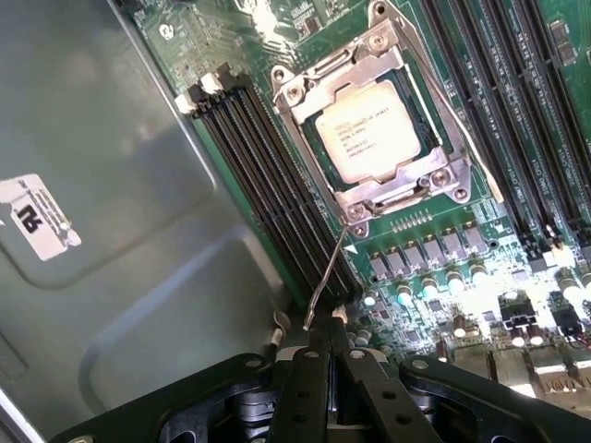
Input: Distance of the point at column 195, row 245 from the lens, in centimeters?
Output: 18.9 cm.
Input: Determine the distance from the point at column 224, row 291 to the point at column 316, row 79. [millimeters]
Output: 119 mm.
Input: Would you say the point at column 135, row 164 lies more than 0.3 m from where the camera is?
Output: No.
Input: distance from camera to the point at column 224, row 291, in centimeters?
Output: 19.8 cm.
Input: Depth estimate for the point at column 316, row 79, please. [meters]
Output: 0.177 m.
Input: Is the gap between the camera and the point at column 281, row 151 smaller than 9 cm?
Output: No.
